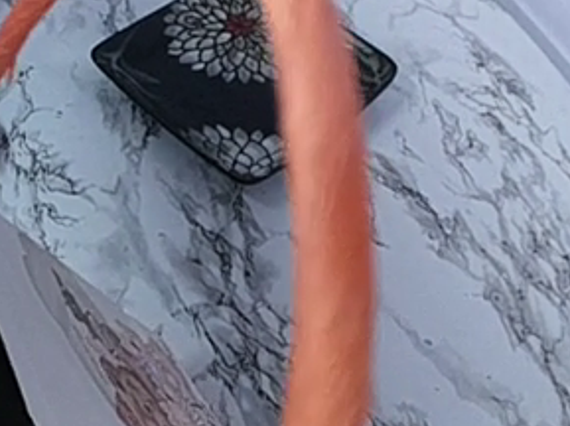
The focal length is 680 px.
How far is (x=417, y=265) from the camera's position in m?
0.49

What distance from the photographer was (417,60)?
2.013 ft

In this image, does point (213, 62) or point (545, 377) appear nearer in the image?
point (545, 377)

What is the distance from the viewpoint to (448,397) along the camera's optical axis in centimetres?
43.7

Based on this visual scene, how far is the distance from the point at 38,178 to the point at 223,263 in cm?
15.6

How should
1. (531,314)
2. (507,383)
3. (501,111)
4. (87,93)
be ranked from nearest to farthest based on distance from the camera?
(507,383) < (531,314) < (87,93) < (501,111)

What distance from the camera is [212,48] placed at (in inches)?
22.65

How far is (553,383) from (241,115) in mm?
310

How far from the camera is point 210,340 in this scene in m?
0.43

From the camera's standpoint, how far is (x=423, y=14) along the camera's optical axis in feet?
2.15

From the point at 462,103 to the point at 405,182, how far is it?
0.11 meters

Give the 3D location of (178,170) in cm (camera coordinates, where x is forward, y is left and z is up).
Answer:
(50.8, 8.0, 3.2)

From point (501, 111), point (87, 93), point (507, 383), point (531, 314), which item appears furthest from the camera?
point (501, 111)

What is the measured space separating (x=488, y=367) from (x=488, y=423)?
0.04 metres

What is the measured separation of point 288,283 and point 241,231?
0.05m

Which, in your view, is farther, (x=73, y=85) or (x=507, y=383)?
(x=73, y=85)

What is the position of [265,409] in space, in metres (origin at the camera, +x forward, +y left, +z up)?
(0.415, 0.010, -0.122)

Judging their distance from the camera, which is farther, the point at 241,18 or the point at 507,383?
the point at 241,18

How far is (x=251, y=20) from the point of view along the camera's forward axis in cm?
60.0

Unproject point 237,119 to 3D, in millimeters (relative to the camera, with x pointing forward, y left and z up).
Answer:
(532, 36, 73)

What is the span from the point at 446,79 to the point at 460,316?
0.23m

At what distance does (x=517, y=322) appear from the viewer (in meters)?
0.47

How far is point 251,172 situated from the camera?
48.8 cm
